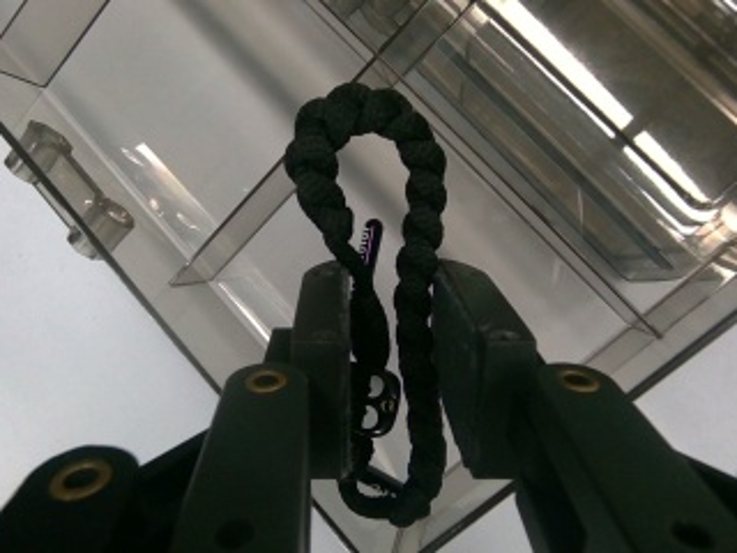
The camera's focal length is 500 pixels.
**70mm: is the point at x=406, y=132 farther than that from the camera?**
Yes.

**distance camera the point at x=10, y=213
A rough figure will do.**
204mm.

**Need depth of the point at x=703, y=402 from the camera. A rough figure will do.**
164mm.

**I'd like the distance from the camera to the box @ x=510, y=173. A rough figure will do.**
172mm.

**How far back from the lens is the point at x=31, y=397? A rough figure will do.**
204mm.

**How far apart are the box @ x=510, y=173 and the point at x=703, y=402 in real space, point to point? A rough figure will do.**
97mm.

**Who is nearer to the camera, the point at x=40, y=339 or the point at x=459, y=123?**
The point at x=459, y=123.

**Is the point at x=114, y=49 more than 500mm from where the picture was taken?**
No.

